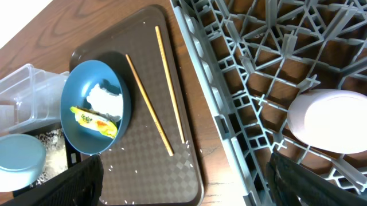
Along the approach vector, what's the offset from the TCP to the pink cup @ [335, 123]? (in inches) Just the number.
2.8
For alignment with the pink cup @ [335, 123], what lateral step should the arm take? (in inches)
5.4 to the right
